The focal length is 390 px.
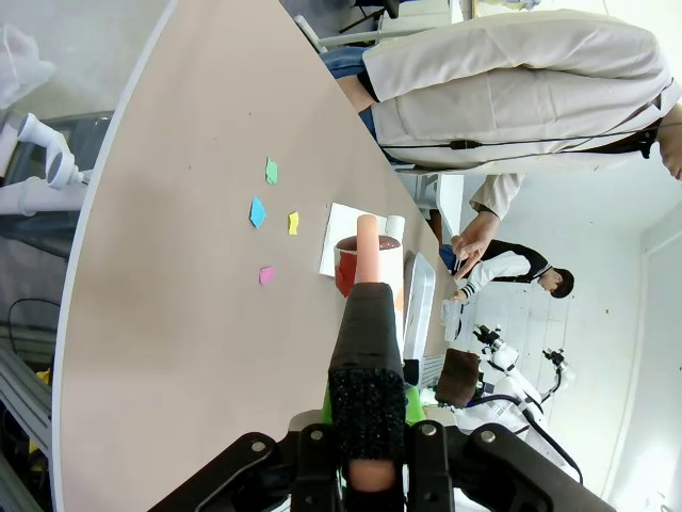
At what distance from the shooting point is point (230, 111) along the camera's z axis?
13.06 inches

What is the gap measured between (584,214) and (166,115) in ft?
12.464

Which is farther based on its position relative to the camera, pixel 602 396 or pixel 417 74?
pixel 602 396

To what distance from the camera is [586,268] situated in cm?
324.3

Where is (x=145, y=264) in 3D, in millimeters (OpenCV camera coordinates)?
(-148, 2, 267)

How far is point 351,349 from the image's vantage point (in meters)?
0.106

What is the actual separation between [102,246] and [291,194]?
248 mm

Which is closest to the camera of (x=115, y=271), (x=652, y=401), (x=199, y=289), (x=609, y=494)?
(x=115, y=271)

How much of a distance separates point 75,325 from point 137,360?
0.211 ft

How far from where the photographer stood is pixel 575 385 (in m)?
3.067

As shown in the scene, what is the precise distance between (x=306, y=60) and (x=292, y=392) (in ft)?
1.394

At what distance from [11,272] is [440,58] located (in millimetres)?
1104

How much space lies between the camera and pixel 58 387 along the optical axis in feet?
0.657

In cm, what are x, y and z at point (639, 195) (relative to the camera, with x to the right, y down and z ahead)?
(247.4, -54.7, 249.2)

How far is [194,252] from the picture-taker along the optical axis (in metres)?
0.314

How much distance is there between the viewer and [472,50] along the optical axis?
0.605 metres

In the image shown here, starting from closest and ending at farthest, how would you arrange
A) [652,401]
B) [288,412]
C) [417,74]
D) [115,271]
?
[115,271] → [288,412] → [417,74] → [652,401]

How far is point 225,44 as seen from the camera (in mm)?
307

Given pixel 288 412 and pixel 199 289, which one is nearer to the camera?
pixel 199 289

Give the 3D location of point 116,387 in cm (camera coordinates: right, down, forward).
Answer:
(-16.7, 9.4, 24.4)

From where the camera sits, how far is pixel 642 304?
2886mm

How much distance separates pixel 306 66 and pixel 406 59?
316 mm

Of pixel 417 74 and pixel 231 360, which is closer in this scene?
pixel 231 360
